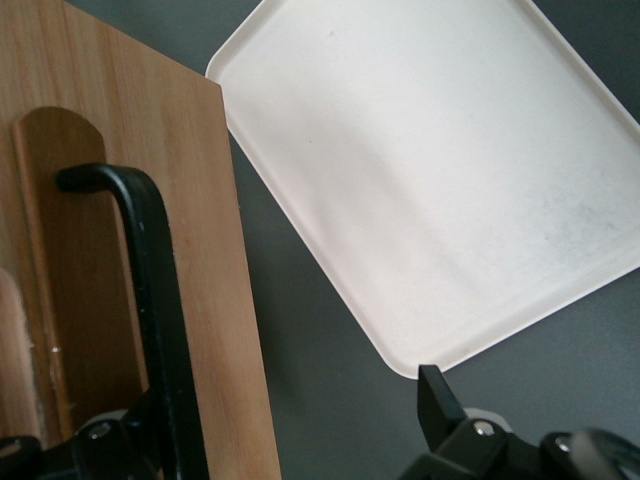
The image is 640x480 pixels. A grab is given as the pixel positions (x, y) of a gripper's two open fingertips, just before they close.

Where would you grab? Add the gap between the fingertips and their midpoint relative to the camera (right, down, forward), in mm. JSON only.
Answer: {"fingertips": [[499, 317], [517, 344]], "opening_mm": 27, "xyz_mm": [157, 77, 327]}

